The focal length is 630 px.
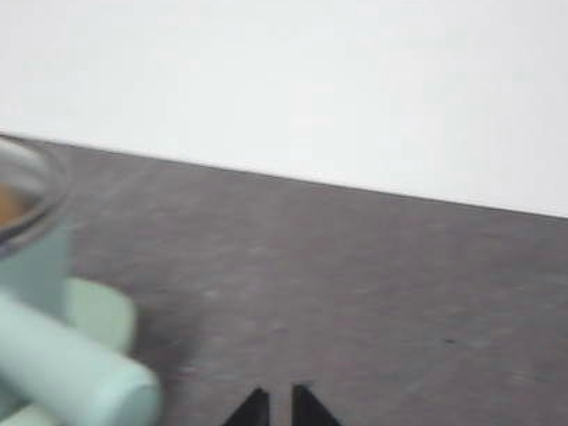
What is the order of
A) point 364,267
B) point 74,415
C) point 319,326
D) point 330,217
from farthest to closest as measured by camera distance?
1. point 330,217
2. point 364,267
3. point 319,326
4. point 74,415

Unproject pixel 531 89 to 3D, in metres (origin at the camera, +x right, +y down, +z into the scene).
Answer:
(0.260, -0.129, 0.679)

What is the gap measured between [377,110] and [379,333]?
320 millimetres

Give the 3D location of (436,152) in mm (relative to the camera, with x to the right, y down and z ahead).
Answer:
(173, -68, 721)

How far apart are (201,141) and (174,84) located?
0.236ft

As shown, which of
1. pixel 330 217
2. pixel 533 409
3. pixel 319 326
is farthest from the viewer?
pixel 330 217

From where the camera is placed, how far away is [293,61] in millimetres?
708

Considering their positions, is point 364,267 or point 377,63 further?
point 377,63

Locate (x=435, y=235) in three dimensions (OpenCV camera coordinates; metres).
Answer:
(0.154, 0.024, 0.642)

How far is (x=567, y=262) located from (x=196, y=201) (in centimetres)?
37.7

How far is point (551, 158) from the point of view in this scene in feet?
2.305

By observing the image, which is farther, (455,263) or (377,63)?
(377,63)

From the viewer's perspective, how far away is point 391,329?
47.7 centimetres

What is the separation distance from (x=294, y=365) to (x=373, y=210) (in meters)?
0.301

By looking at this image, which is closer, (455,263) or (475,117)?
(455,263)

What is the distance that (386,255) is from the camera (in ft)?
1.938

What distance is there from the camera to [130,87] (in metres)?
0.750

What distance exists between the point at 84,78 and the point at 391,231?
40.5 cm

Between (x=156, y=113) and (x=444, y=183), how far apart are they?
34.9cm

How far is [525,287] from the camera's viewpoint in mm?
561

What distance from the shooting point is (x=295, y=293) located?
0.512 meters

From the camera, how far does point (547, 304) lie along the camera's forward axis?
1.758 feet

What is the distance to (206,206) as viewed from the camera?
0.652 m
